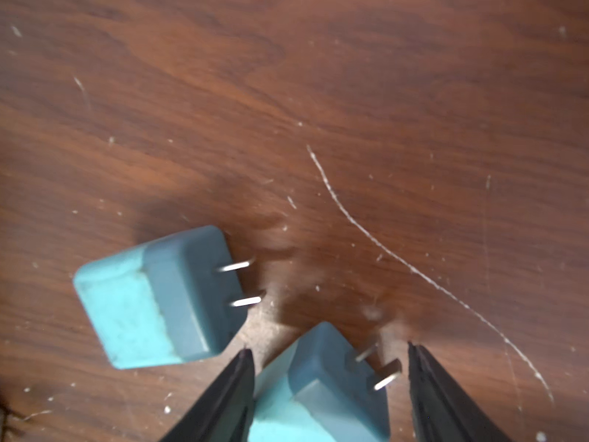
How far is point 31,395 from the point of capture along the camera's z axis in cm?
14.8

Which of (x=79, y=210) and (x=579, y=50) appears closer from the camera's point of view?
(x=579, y=50)

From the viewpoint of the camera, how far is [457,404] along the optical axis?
59mm

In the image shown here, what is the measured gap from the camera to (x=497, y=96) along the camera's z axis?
0.236ft

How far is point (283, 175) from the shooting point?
0.299 feet

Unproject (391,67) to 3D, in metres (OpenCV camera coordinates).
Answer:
(0.031, -0.045, 0.076)

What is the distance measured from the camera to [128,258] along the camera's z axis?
0.265 ft

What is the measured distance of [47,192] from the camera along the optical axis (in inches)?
4.54

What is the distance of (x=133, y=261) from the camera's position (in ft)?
0.261

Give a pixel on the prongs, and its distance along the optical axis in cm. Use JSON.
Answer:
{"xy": [386, 381], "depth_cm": 8.9}

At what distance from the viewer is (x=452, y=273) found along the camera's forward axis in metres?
0.088

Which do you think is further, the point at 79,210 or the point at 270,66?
the point at 79,210

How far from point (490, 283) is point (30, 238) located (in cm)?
19.4

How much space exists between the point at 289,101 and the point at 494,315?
10.6 centimetres

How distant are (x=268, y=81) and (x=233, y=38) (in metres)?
0.017

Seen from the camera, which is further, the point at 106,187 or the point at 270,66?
the point at 106,187

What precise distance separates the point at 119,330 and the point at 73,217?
0.191 ft

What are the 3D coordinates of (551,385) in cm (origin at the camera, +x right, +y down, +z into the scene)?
(10.4, 6.2, 9.0)
